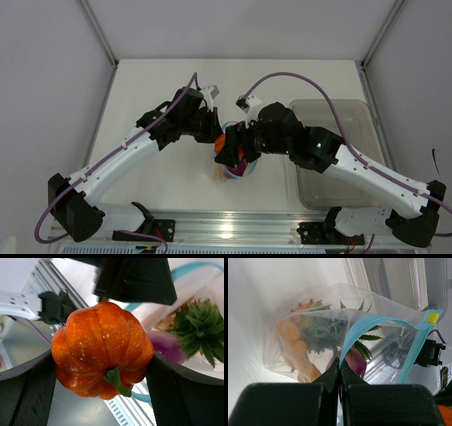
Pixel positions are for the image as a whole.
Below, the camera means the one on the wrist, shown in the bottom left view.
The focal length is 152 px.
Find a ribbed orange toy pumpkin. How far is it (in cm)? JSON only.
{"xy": [100, 337], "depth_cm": 9.2}
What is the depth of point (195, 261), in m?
0.35
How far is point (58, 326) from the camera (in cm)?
56.9
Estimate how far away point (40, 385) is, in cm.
9.2
